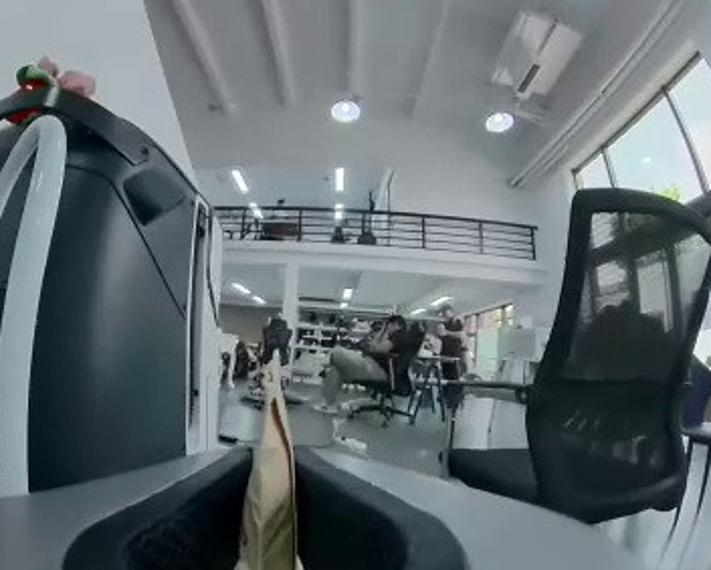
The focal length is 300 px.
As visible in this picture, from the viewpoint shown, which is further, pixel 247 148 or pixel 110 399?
pixel 247 148

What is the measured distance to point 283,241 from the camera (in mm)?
6483

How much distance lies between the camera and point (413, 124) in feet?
22.139

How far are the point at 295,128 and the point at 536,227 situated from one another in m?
5.762

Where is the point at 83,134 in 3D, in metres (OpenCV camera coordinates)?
(-0.384, -0.237, 0.310)

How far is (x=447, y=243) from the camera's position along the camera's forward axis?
265.69 inches

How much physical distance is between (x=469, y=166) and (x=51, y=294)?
25.383 ft

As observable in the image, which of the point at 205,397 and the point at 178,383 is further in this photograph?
the point at 205,397

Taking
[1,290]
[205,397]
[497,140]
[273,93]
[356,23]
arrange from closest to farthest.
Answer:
[1,290] → [205,397] → [356,23] → [273,93] → [497,140]

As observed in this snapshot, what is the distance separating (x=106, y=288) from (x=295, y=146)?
7.093 meters

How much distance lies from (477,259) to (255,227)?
4.969 m

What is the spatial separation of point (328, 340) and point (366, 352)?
379.3 cm

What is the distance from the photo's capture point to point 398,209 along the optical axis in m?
6.745

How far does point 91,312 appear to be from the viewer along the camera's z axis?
306mm

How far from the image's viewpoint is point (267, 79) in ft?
18.409

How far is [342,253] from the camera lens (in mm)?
6516

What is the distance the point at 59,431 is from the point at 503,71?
6.582m

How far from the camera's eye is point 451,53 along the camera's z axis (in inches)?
197.99

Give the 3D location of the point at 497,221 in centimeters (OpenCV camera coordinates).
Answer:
(315.8, -138.1, 672.8)

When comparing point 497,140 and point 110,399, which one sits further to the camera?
point 497,140

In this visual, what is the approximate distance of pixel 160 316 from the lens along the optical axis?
46.1 cm

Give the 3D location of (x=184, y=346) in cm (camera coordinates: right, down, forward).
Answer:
(-34.6, 12.8, 55.1)

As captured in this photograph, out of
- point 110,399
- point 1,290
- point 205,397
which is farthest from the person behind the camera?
point 205,397
